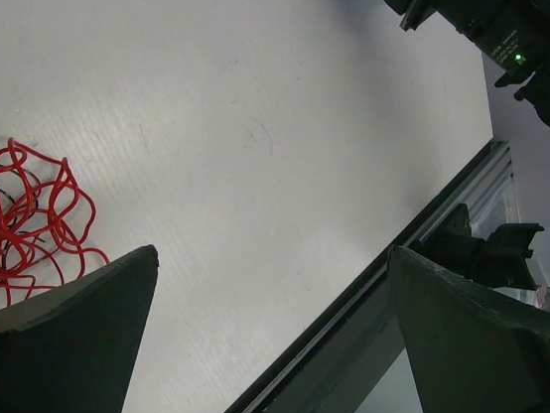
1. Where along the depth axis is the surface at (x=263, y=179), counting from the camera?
That's 39.4 centimetres.
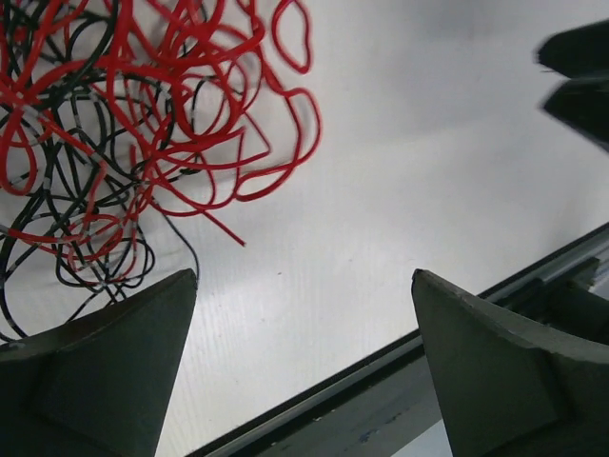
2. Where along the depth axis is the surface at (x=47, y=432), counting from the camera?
That's 6.7 centimetres.
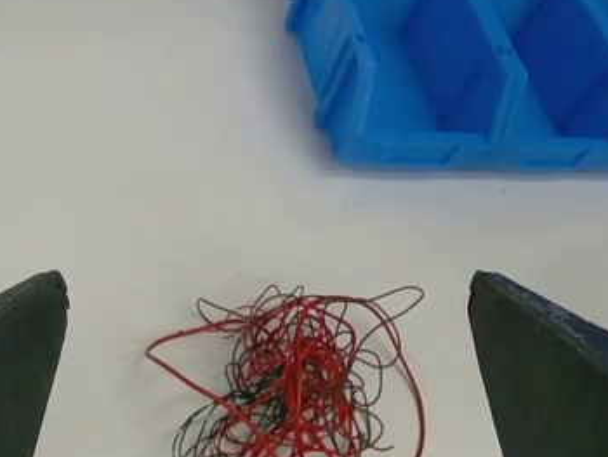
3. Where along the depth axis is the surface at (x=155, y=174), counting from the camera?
That's 56.0 centimetres.
